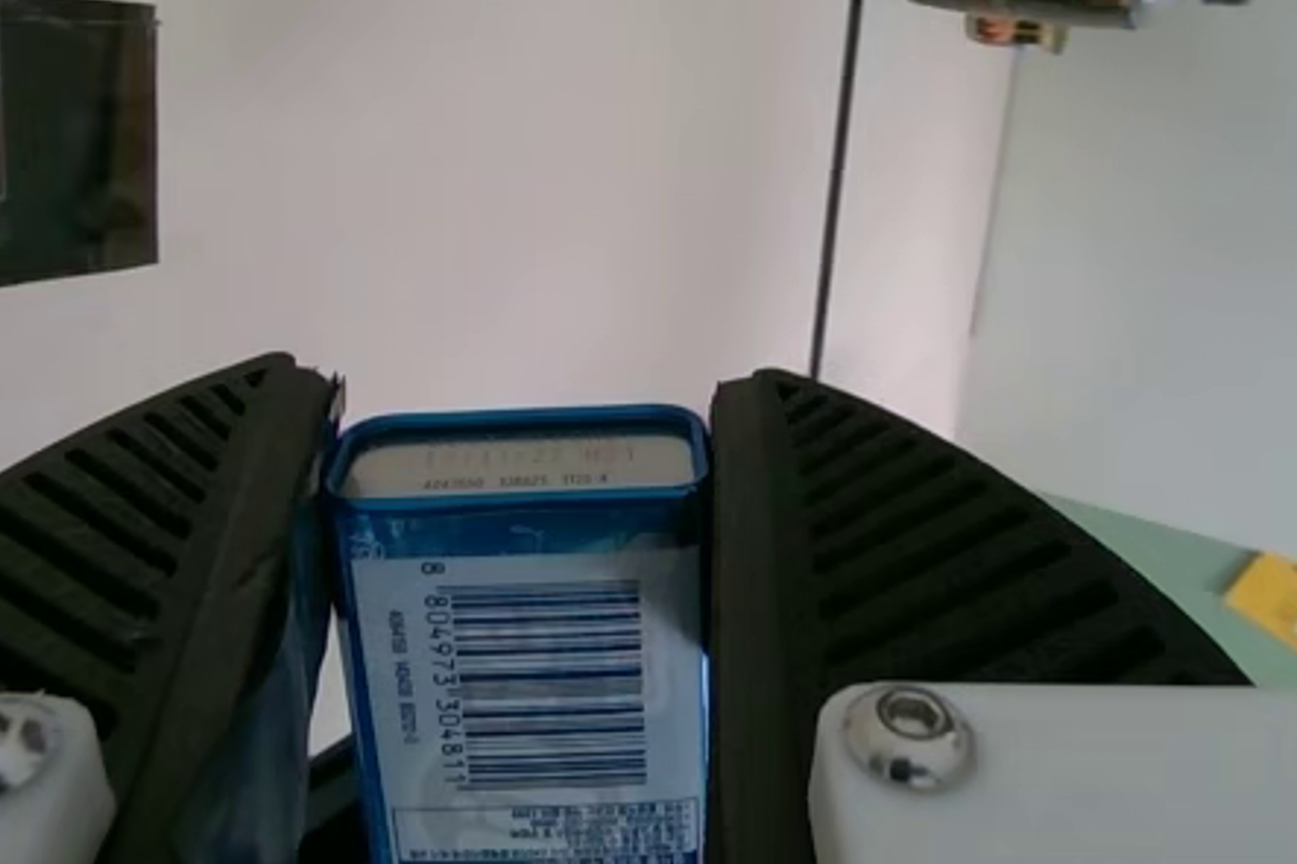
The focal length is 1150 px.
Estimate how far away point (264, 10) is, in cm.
27.5
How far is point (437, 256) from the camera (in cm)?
34.4
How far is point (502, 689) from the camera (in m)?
0.113
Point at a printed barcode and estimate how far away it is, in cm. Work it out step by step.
Pixel: (548, 654)
Edge pixels: (461, 688), (642, 683)
Size in the image = √((642 − 461)² + (688 − 683)²) = 181 px
Real size ≈ 1.8 cm
Distance = focal length × real size / size in the image = 1150 × 1.8 / 181 = 11.4 cm
